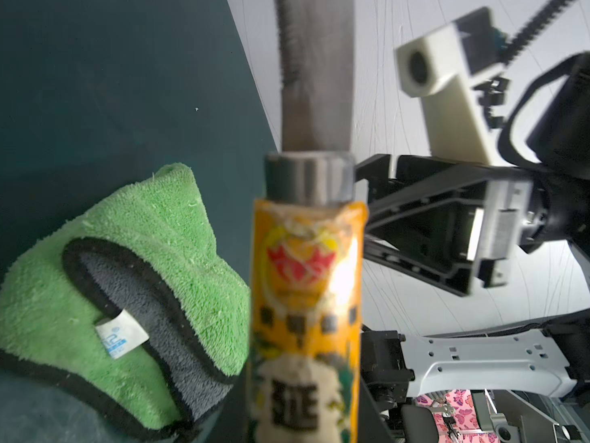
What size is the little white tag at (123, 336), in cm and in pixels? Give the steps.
Actual size ≈ 2.0 cm
Endpoints: (112, 318), (132, 350)
Apparent size = √((132 − 112)² + (350 − 318)²) = 38 px
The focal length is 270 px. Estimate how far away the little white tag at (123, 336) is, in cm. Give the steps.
Depth = focal length × actual size ÷ apparent size = 270 × 2.0 ÷ 38 = 14.2 cm
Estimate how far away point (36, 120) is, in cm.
15.6
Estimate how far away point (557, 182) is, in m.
0.19
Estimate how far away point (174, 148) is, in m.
0.27
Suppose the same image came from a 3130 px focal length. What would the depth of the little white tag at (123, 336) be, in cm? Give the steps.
Depth = focal length × actual size ÷ apparent size = 3130 × 2.0 ÷ 38 = 164.7 cm
